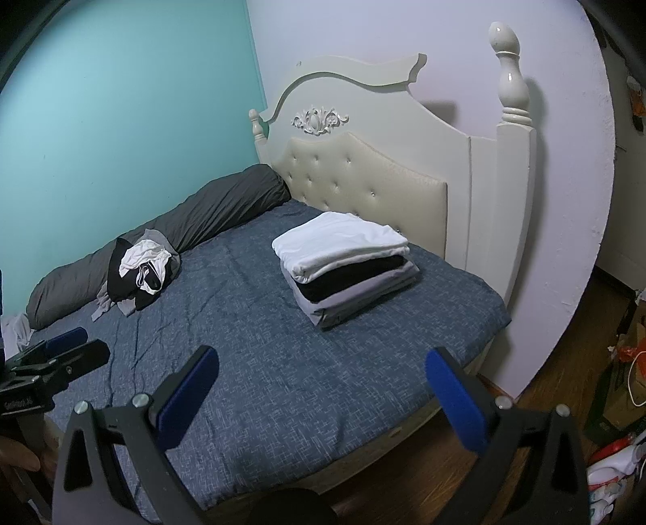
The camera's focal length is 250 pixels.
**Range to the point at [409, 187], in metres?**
Its depth is about 0.552 metres.

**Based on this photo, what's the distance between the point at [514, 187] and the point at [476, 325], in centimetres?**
About 25.2 centimetres, straight-line.

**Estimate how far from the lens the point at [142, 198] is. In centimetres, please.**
It's 110.5 centimetres away.

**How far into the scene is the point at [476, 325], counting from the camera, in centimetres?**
37.5 centimetres.

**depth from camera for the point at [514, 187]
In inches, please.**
Estimated at 12.6 inches.

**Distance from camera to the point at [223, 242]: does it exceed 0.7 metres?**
yes

